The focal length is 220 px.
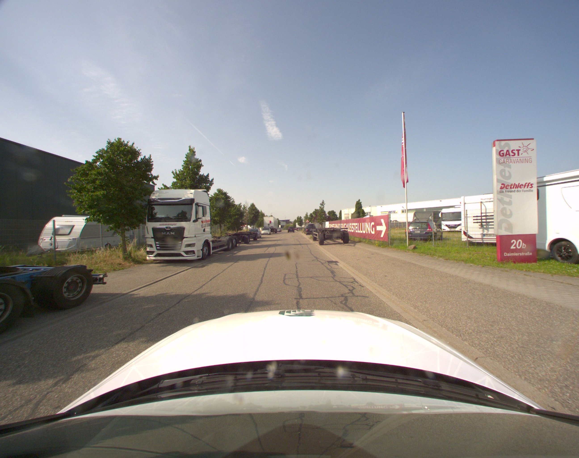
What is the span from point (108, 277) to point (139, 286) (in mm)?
1136

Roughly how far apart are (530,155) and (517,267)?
375 centimetres

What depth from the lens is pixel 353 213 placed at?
224 ft

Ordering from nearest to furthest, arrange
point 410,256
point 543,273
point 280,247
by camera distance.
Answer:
point 543,273
point 410,256
point 280,247

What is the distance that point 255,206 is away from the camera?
4544 centimetres

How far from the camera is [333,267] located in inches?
325

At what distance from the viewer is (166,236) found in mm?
10242

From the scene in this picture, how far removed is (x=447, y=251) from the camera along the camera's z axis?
9.51 m

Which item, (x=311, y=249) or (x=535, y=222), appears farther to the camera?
(x=311, y=249)

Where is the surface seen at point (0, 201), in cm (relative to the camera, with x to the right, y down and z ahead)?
(-2172, -193, 1604)

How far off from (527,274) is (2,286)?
35.5 ft

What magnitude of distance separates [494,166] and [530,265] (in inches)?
124

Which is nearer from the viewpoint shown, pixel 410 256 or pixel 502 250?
pixel 502 250

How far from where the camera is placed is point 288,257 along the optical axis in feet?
37.5

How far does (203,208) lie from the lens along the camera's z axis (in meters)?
11.5

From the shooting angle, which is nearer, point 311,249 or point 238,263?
point 238,263

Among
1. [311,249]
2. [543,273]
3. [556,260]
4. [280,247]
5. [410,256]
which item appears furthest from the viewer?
[280,247]

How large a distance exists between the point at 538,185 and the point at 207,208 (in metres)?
13.9

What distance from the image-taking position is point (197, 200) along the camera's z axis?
10874 mm

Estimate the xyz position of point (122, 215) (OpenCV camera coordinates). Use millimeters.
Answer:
(-8085, -555, 10229)

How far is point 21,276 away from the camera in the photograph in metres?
4.20

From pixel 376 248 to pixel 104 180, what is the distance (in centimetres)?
1421

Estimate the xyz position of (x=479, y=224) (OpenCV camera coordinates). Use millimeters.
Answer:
(9677, -158, 11285)
